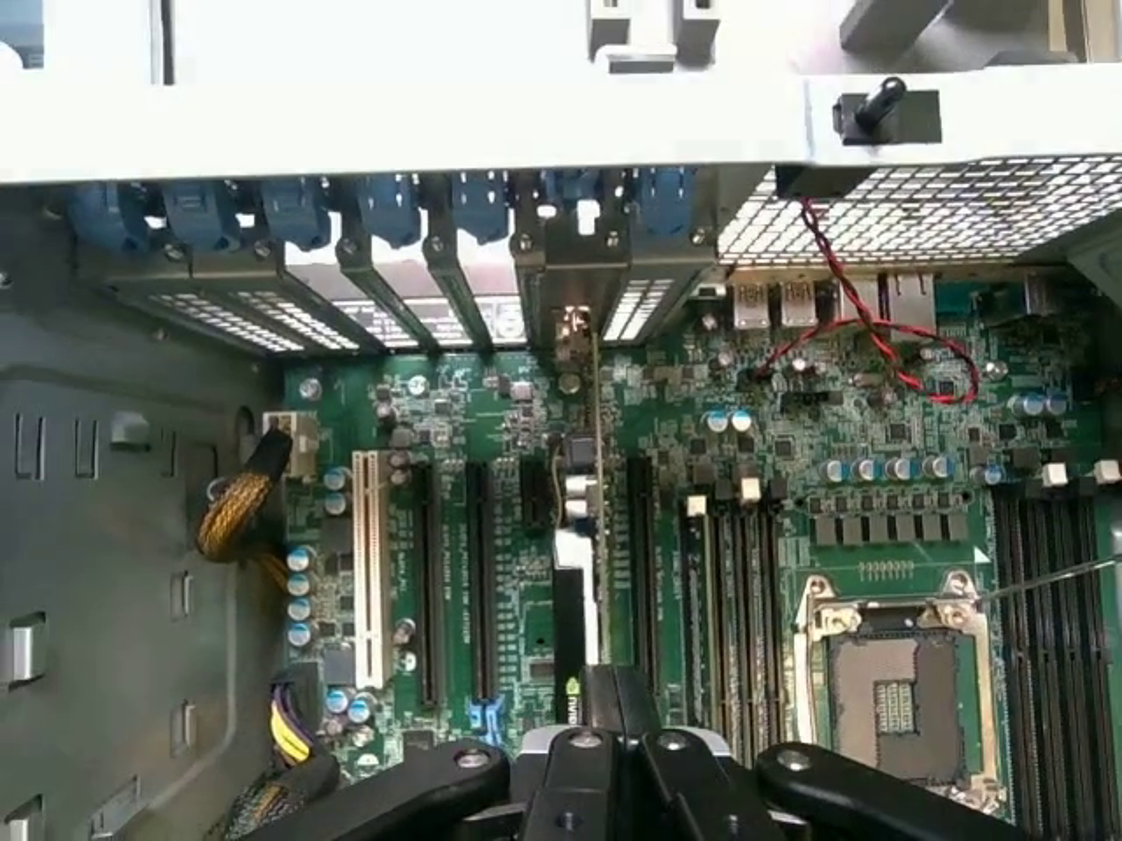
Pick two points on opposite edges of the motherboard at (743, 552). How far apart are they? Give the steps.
True span ≈ 31.5 cm
Edges: (288, 552), (1108, 552)
Span in the image = 1108 - 288 = 820 px
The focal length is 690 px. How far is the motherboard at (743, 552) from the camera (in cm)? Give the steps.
Depth = focal length · true span / span in the image = 690 · 31.5 / 820 = 26.5 cm
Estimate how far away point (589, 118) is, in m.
0.12
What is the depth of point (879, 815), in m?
0.08
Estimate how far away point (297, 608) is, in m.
0.25
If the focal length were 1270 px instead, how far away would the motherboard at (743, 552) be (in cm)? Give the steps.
Depth = focal length · true span / span in the image = 1270 · 31.5 / 820 = 48.8 cm
